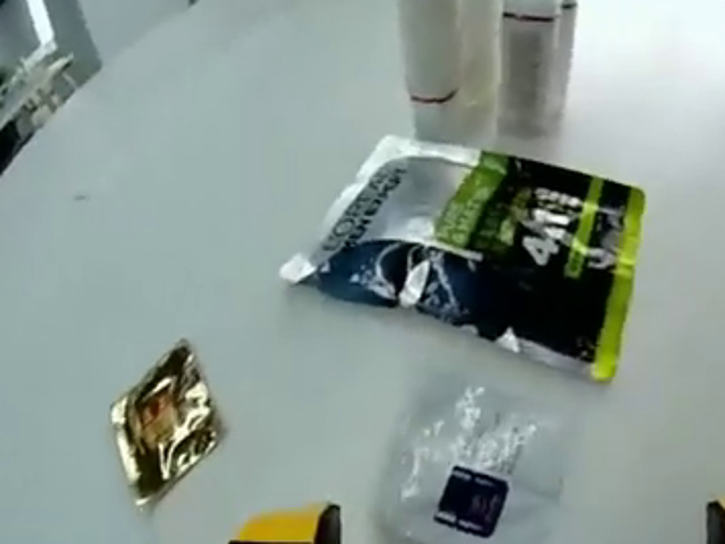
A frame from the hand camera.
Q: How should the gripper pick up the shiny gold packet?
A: Pinch it gently by opposite edges so the thin wrapper doesn't tear or slip.
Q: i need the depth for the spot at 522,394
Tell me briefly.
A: The depth is 151mm.
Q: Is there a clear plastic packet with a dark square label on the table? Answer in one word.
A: Yes
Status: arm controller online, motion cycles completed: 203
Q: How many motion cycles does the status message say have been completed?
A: The status message says 203 motion cycles have been completed.
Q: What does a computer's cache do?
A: It keeps recently or often used data close at hand so it can be fetched faster.
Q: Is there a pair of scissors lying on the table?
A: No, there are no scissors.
